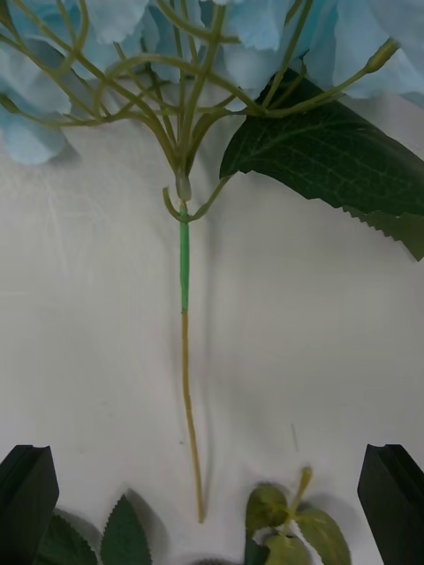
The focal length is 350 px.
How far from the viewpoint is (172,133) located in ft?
0.45

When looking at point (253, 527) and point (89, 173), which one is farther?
point (253, 527)

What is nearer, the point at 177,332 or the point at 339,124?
the point at 339,124

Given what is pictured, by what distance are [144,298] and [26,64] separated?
10.4 cm

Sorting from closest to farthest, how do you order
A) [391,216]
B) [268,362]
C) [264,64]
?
[264,64] → [391,216] → [268,362]

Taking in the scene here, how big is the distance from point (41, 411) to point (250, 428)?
0.354ft

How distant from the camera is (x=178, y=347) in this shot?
0.16 meters

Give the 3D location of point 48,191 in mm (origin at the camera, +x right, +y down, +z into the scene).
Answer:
(-70, -40, 149)

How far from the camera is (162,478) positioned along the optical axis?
0.18 m

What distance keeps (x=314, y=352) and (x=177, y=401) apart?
7.1 cm

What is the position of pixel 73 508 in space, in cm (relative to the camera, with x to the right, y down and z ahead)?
(-7.7, 12.8, 19.3)

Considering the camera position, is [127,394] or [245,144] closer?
[245,144]

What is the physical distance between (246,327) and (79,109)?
0.12m

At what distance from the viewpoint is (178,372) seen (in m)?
0.17

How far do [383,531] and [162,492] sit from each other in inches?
5.05

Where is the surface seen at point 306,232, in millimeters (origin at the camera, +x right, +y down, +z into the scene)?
(41, -21, 147)

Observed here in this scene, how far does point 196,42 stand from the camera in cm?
12.6

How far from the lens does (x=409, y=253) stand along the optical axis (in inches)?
5.80

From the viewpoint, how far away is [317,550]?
180mm

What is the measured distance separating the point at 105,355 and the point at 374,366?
128 millimetres

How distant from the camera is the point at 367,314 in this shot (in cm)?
15.5

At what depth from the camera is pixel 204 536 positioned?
0.19 meters

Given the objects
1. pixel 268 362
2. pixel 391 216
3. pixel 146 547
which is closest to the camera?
pixel 391 216
